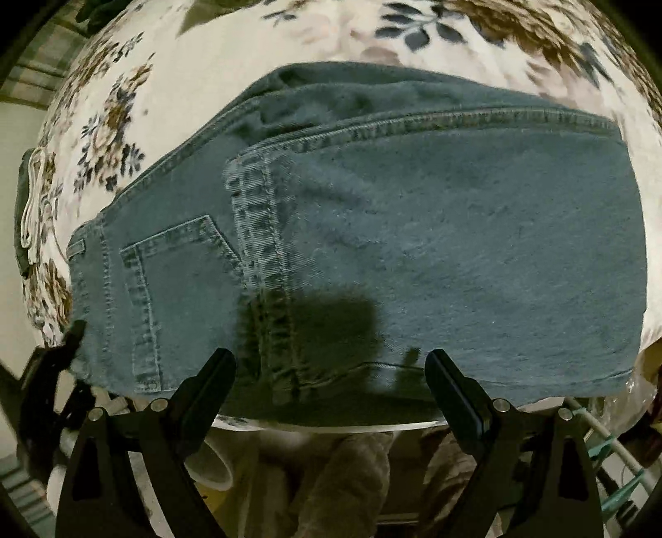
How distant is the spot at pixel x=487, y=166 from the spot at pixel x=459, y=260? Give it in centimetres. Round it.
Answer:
Looks like 5 cm.
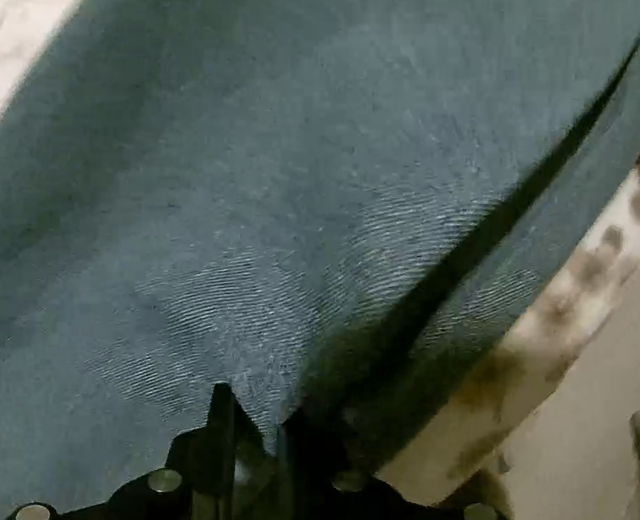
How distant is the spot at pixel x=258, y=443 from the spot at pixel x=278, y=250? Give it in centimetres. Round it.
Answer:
Looks like 5 cm.
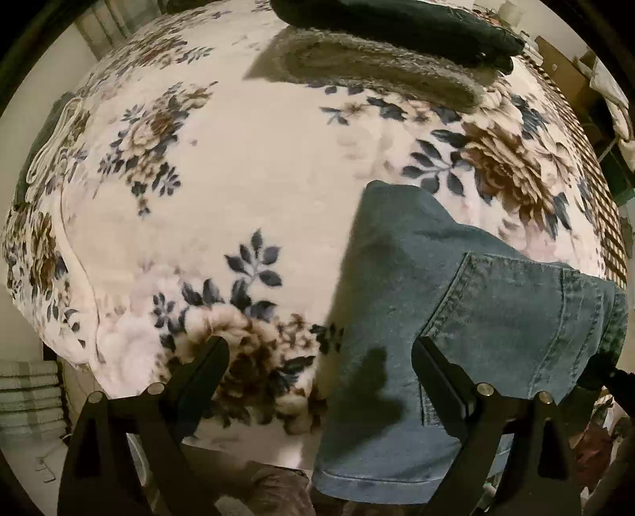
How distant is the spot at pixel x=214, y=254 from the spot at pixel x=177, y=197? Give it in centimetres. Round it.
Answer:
Looks like 8 cm.
